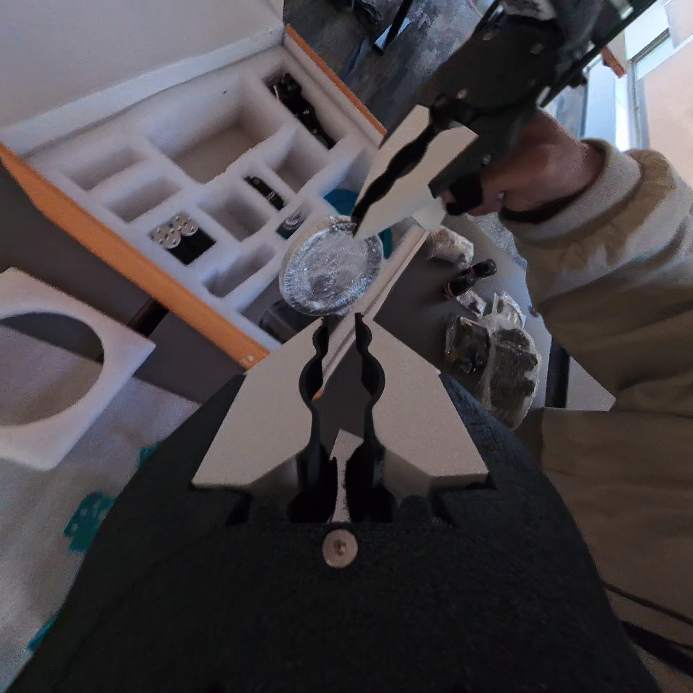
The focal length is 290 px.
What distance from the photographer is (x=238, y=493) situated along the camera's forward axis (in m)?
0.062

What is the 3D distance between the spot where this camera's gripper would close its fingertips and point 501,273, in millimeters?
525

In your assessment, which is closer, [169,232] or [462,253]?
[169,232]

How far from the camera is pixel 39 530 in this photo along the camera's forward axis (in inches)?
8.47

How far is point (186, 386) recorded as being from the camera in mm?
283

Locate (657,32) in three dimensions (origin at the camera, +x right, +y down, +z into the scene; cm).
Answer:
(333.4, -336.5, 311.4)

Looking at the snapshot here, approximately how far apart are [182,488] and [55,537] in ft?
0.870

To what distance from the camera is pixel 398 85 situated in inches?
72.62

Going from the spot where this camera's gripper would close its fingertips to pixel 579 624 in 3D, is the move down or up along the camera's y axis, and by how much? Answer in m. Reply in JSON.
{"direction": "down", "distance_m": 0.055}

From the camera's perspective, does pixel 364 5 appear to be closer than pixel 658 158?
No

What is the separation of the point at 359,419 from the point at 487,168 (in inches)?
10.95

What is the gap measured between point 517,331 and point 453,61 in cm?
36.7

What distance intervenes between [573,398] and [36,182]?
2.099 m

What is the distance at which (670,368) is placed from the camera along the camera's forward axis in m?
0.332

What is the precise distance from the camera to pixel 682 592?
29.0 centimetres

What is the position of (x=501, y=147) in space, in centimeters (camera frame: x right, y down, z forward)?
(9.6, -12.3, 18.0)

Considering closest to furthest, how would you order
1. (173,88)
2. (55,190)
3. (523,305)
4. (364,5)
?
(55,190) → (173,88) → (523,305) → (364,5)

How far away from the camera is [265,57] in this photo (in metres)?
0.334

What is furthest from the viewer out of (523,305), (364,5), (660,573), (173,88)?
(364,5)

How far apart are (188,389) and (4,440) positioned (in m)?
0.120

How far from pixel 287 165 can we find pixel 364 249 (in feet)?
0.725

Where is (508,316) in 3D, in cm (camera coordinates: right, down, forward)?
(29.8, -5.6, 53.3)

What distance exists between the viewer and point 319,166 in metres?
0.353

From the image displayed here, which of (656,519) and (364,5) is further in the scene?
(364,5)

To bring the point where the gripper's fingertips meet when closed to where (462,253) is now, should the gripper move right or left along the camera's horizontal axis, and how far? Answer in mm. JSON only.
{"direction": "right", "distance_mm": 192}

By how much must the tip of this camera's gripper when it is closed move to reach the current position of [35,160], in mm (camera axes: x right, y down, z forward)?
(-228, -122, 61)

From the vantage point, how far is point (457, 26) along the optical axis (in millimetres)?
2414
